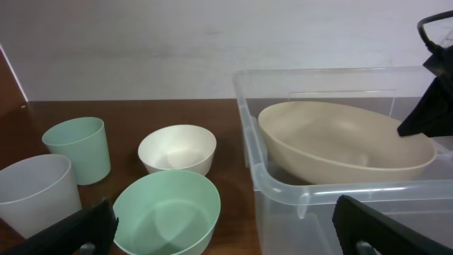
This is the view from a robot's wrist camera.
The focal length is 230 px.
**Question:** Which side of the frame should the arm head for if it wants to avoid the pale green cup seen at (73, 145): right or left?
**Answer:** right

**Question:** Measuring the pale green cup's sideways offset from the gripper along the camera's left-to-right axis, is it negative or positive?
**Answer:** negative

